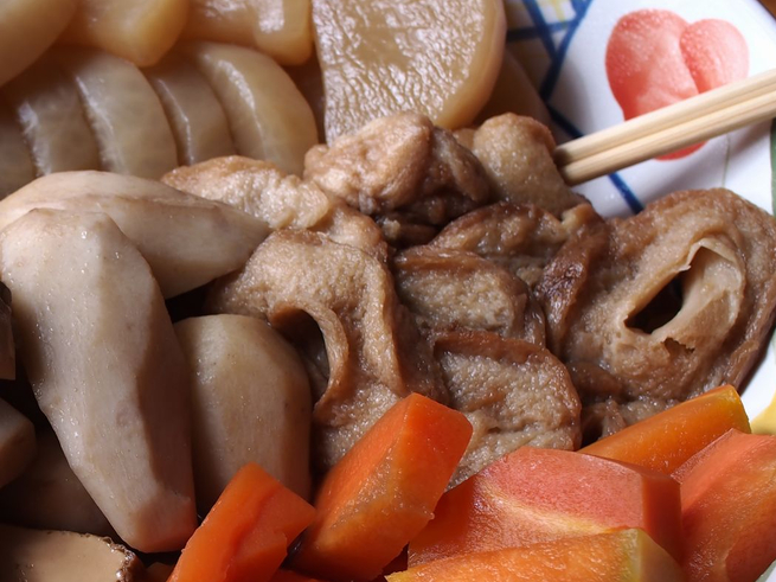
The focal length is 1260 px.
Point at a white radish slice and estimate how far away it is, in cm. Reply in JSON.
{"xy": [257, 103], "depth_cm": 28.1}
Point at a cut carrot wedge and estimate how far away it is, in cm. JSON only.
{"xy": [544, 580], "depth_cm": 19.7}
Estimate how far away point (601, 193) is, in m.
0.302
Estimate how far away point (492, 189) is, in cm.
26.8
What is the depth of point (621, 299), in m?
0.258
